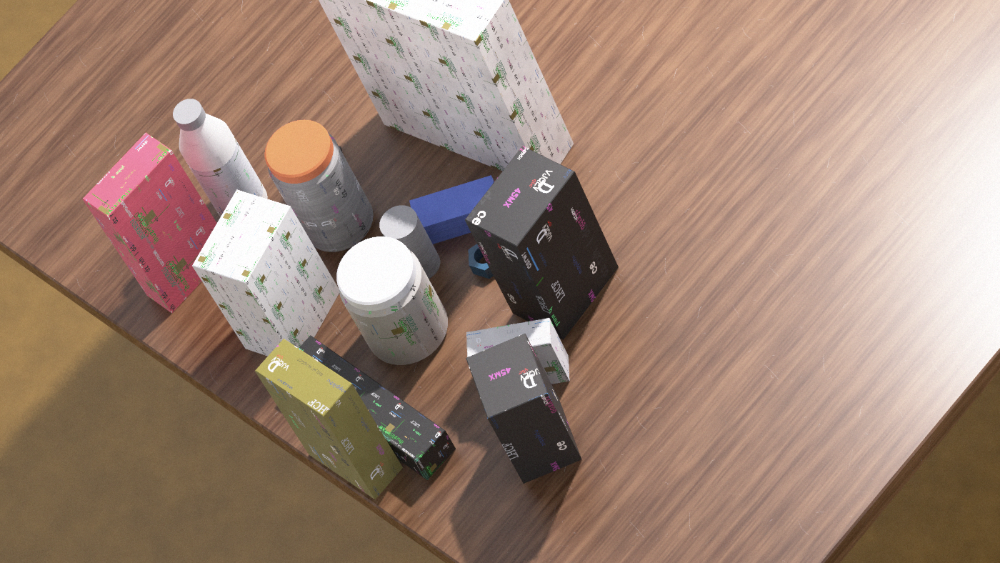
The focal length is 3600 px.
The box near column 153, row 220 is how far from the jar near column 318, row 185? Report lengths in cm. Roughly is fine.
17 cm or so.
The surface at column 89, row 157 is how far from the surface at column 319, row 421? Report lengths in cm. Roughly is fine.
56 cm or so.
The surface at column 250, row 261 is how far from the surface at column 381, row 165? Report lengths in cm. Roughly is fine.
27 cm or so.
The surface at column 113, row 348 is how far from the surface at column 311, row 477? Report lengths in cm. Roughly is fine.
37 cm or so.
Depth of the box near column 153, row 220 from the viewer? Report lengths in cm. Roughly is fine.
It's roughly 357 cm from the lens.
